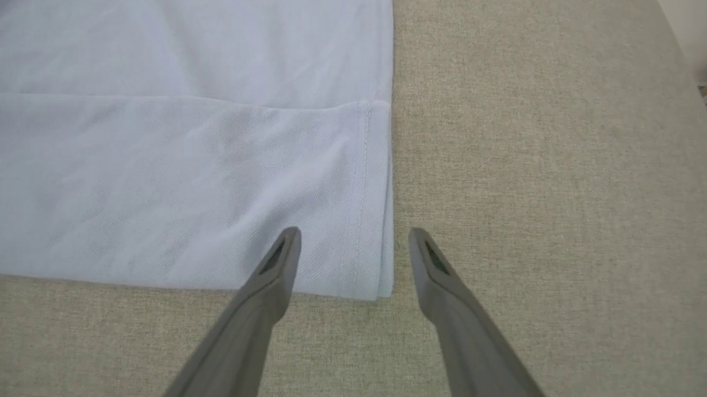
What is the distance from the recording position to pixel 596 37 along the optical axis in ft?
0.74

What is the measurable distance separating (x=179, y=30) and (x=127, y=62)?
1.45 inches

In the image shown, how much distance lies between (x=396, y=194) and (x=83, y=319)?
6.82 inches

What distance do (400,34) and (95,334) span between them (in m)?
0.25

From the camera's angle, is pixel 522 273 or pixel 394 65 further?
pixel 394 65

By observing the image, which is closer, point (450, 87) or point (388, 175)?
point (388, 175)

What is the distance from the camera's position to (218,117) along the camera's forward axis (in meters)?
0.16

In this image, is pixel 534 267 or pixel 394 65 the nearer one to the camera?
pixel 534 267

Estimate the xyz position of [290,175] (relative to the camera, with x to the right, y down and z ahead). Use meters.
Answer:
(-0.034, -0.012, 0.155)

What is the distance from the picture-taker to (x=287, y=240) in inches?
3.90

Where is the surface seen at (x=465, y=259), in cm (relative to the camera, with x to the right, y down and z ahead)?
(6.3, 3.4, 15.5)

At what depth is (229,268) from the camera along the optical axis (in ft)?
0.46

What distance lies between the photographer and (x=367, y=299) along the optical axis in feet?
0.46

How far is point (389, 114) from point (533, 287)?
13.0 centimetres

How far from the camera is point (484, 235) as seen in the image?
6.30 inches

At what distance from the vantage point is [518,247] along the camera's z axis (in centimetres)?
16.0

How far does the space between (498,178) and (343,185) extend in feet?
0.31

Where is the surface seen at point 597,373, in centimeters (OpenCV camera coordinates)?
(13.9, 9.9, 14.6)

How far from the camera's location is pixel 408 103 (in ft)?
0.59

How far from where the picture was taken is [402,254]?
0.15m

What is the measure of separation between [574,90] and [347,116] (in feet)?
0.55
